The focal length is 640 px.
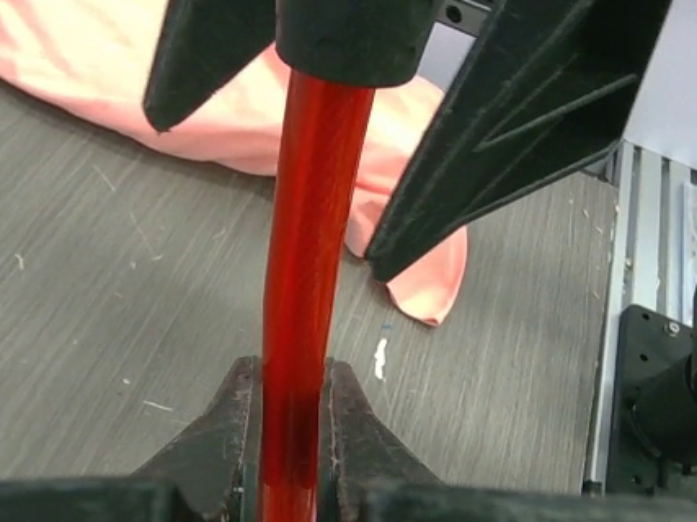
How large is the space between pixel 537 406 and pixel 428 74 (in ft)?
1.169

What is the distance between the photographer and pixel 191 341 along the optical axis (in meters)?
0.403

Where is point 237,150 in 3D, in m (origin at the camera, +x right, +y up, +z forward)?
(-0.082, 0.081, 0.472)

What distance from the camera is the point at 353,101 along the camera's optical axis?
8.8 centimetres

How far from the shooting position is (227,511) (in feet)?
0.216

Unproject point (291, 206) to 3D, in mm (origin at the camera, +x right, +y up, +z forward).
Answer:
(-9, 8, 98)

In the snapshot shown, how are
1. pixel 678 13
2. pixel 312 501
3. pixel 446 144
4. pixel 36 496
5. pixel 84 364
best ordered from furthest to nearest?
pixel 678 13
pixel 84 364
pixel 446 144
pixel 312 501
pixel 36 496

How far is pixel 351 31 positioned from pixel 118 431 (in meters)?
0.332

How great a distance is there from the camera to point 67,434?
1.138 ft

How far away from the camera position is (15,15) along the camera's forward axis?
0.484 m

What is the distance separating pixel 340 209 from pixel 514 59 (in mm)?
64

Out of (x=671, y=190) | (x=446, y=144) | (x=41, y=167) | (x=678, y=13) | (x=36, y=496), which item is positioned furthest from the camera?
(x=671, y=190)

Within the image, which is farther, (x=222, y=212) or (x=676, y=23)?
(x=676, y=23)

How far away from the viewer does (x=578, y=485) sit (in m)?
0.418

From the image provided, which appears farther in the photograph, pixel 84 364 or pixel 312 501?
pixel 84 364

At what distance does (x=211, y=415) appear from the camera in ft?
0.341

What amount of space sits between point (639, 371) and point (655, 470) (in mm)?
76

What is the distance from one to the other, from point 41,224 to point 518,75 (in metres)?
0.376

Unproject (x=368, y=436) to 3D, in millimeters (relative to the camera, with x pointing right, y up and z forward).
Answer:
(3, -27, 96)

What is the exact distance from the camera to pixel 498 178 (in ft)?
0.573

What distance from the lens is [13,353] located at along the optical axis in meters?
0.366

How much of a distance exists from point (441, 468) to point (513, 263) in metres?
0.192

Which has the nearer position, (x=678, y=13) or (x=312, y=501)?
(x=312, y=501)
